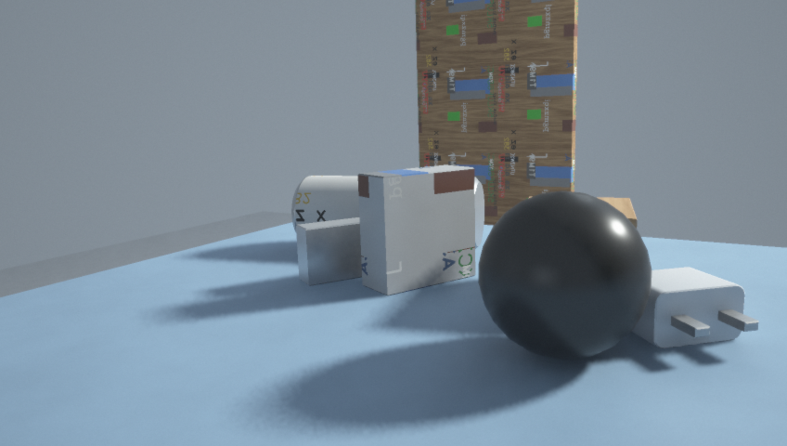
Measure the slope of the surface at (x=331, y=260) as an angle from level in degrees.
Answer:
90 degrees.
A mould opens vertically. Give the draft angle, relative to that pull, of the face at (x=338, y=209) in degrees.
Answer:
13 degrees.
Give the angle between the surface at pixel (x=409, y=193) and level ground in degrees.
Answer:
90 degrees.
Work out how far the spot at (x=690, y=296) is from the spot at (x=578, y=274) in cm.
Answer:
7 centimeters.
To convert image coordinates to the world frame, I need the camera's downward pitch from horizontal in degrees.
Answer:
11 degrees.
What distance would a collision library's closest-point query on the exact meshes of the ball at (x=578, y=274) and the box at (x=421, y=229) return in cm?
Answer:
8 centimeters.
